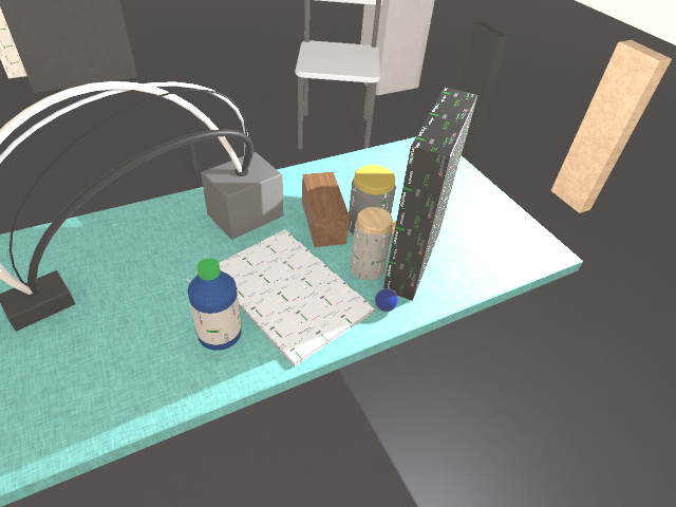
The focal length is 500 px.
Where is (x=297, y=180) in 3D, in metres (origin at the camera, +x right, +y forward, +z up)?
(-0.089, 1.090, 0.161)

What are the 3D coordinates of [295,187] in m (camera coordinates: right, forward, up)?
(-0.092, 1.071, 0.142)

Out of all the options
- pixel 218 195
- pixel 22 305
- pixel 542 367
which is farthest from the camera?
pixel 542 367

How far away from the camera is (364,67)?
8.618 ft

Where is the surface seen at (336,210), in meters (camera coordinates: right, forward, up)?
(-0.003, 0.912, 0.078)

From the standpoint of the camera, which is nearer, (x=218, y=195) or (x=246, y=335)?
(x=246, y=335)

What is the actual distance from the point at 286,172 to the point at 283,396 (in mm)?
939

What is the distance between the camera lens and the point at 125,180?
2.558m

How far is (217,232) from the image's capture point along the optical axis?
95.5 centimetres

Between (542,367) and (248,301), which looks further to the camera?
(542,367)

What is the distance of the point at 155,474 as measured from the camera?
1533 mm

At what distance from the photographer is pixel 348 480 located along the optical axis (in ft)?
5.112

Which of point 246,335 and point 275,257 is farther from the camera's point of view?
point 275,257

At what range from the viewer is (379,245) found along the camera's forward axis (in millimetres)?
826

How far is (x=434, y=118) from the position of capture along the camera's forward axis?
725 millimetres

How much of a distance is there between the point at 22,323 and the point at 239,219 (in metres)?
0.381

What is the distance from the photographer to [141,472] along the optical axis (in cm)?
153.5

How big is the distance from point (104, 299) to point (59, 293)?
2.60 inches

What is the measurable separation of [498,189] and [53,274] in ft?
2.926

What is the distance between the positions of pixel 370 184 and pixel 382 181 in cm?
2.6

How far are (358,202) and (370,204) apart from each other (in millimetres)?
23

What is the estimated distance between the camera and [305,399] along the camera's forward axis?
174.4 cm

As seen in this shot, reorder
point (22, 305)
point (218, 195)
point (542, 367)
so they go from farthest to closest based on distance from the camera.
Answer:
point (542, 367), point (218, 195), point (22, 305)
